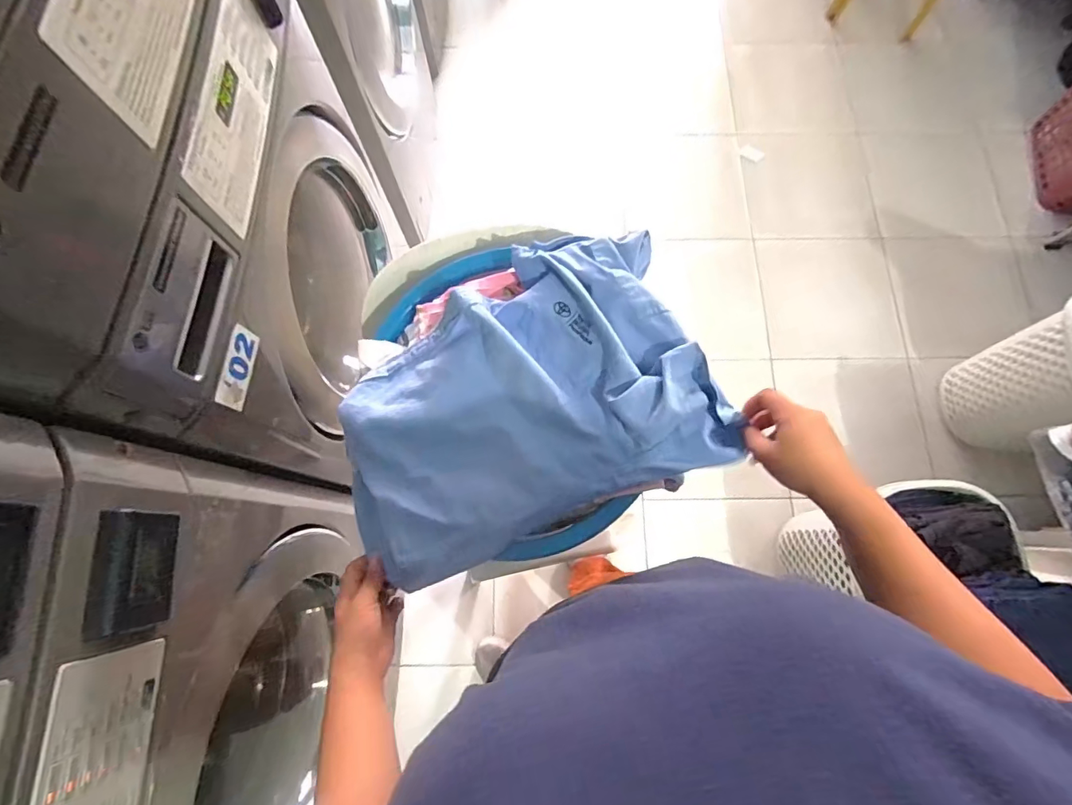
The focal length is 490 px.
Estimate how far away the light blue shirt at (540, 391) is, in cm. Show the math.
Endpoints: (351, 492), (701, 349)
True size ≈ 40.9 cm
Apparent size = √((701 − 351)² + (492 − 349)²) = 378 px
Depth = focal length × true size / apparent size = 490 × 40.9 / 378 = 53.0 cm
